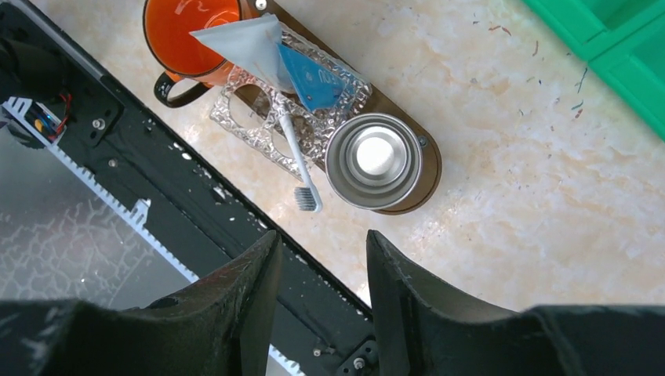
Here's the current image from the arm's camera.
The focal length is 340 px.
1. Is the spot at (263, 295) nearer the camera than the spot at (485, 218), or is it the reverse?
Of the spot at (263, 295) and the spot at (485, 218), the one in front from the camera's view is the spot at (263, 295).
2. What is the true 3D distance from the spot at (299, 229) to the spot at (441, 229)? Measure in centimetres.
A string stretched from the spot at (299, 229) to the spot at (441, 229) would measure 16.5 centimetres.
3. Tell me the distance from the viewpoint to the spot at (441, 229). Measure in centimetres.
The image puts the spot at (441, 229) at a depth of 38.0 centimetres.
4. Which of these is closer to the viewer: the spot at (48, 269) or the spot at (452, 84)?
Checking the spot at (48, 269) against the spot at (452, 84), the one with less depth is the spot at (452, 84).
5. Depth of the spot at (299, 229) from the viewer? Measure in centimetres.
The camera depth at the spot at (299, 229) is 40.7 centimetres.
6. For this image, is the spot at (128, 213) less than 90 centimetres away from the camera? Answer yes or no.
yes
